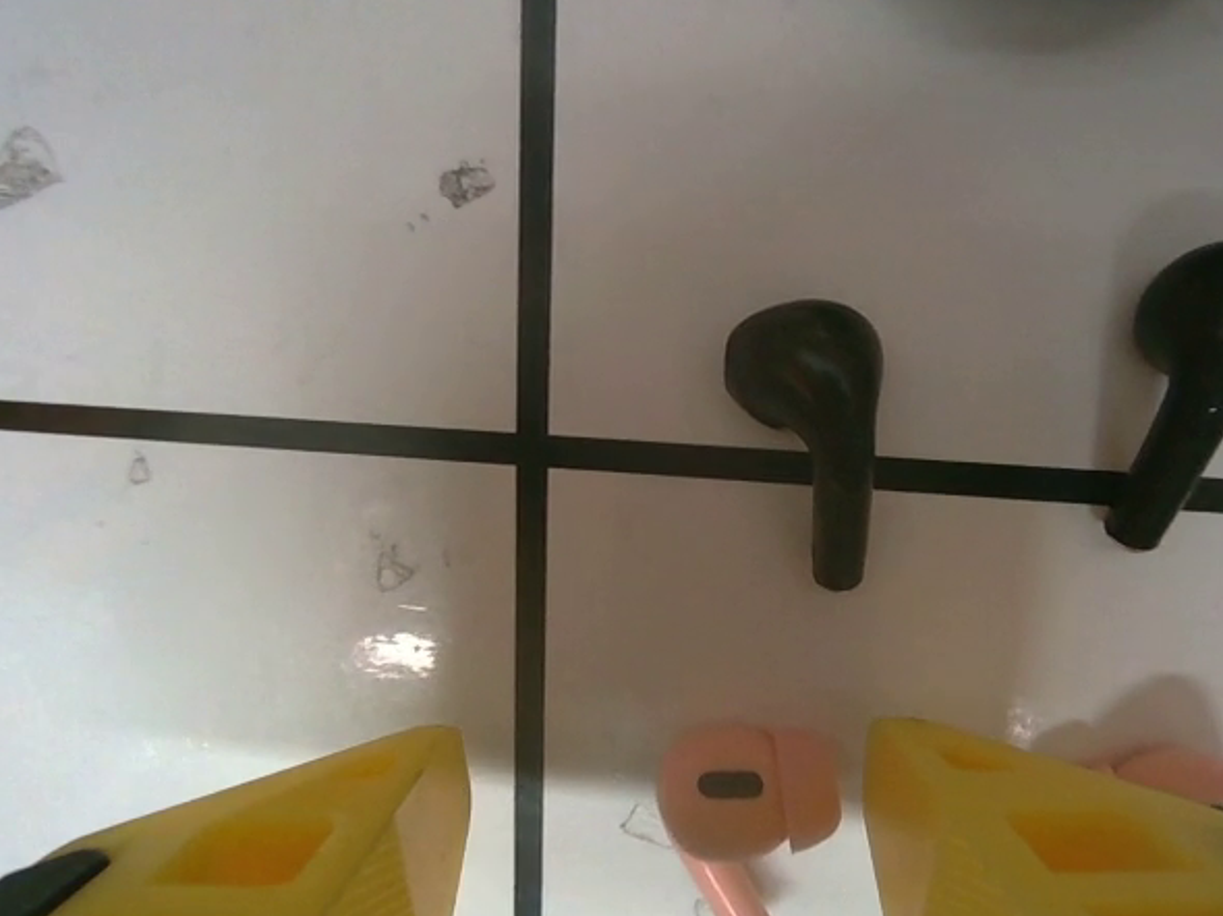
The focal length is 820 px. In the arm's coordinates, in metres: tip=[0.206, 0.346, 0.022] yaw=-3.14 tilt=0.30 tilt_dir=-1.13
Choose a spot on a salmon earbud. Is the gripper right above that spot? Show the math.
Salmon earbud: at (734, 796)
Going straight down, the gripper lands at: (668, 745)
Offset right in the image ≈ 0.009 m
Offset up in the image ≈ -0.003 m
Image right, in the arm's axes = (cos(yaw), sin(yaw)) = (cos(-3.14), sin(-3.14)) = (-1.000, -0.002)
Image up, in the arm's axes = (-sin(yaw), cos(yaw)) = (0.002, -1.000)
Move = offset right × image right + offset up × image up = 0.009 × (-1.000, -0.002) + (-0.003) × (0.002, -1.000) = (-0.009, 0.003) m
Goal = tip + move = (0.206, 0.346) + (-0.009, 0.003) = (0.197, 0.349) m
Length of the move = √((-0.009)² + 0.003²) = 0.009 m
Lined up (within 0.02 m)? 0.009 < 0.02, so yes
